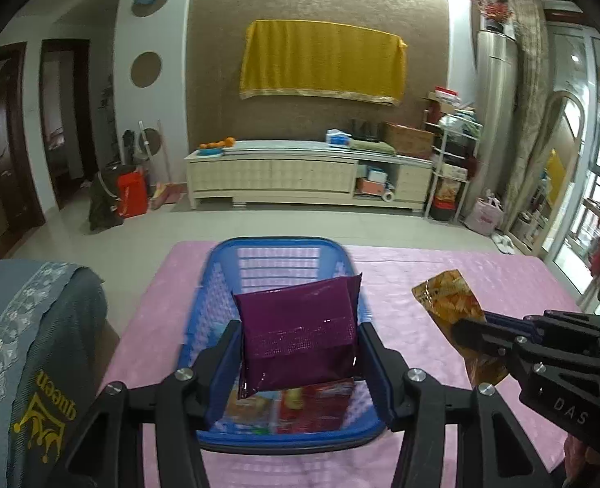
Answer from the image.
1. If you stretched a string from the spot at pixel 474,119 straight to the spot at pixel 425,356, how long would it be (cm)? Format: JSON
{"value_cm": 182.1}
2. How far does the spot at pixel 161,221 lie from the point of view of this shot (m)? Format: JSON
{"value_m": 1.582}
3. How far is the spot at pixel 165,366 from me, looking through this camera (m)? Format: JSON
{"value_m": 0.292}
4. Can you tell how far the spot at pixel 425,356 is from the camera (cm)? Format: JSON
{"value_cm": 34.3}
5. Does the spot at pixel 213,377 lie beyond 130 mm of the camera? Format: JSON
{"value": false}
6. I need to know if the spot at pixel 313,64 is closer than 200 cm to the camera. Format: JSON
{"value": true}
